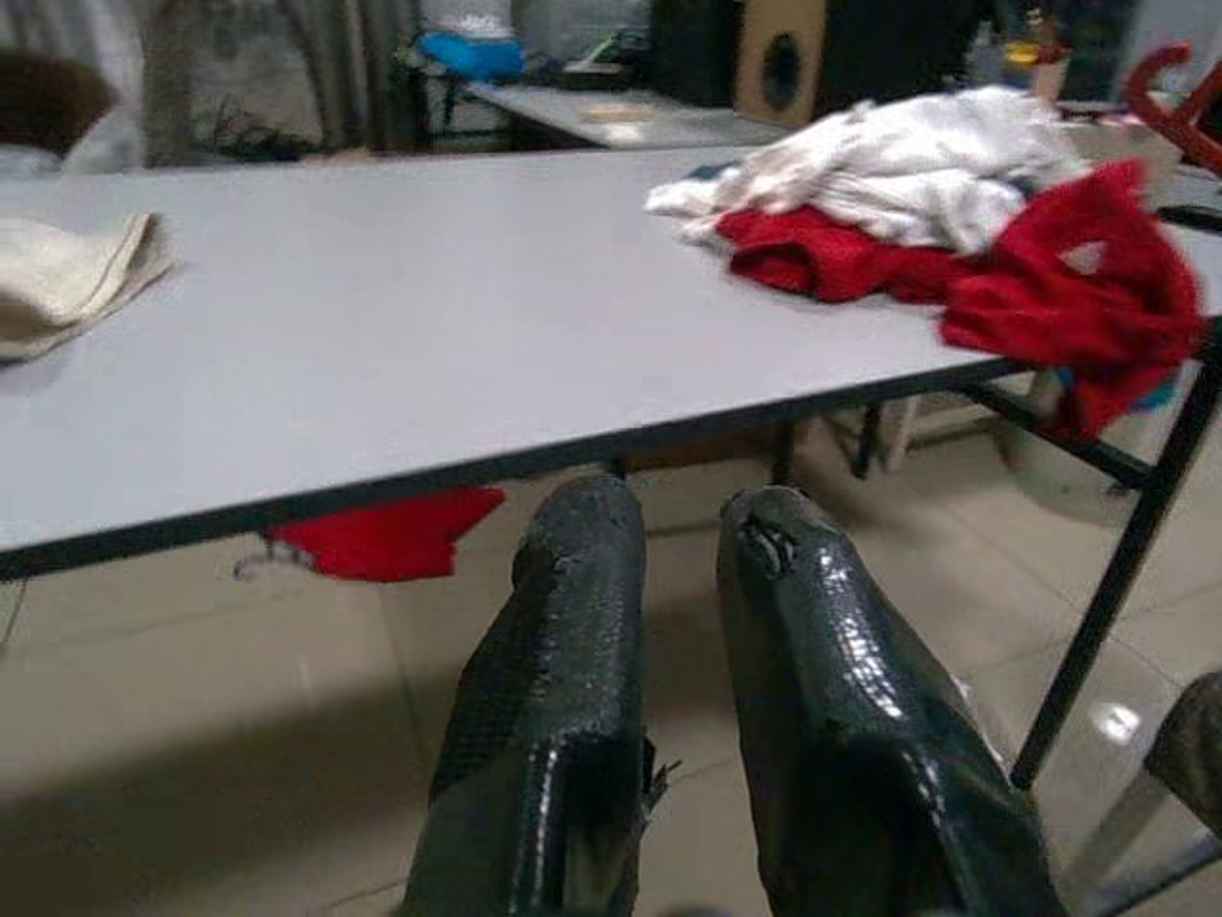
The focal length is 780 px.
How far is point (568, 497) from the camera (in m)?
0.089
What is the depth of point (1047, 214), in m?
0.514
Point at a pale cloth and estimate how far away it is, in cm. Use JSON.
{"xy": [65, 281], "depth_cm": 53.0}
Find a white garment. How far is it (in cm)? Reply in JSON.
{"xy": [927, 170], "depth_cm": 58.4}
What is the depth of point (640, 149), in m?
1.068
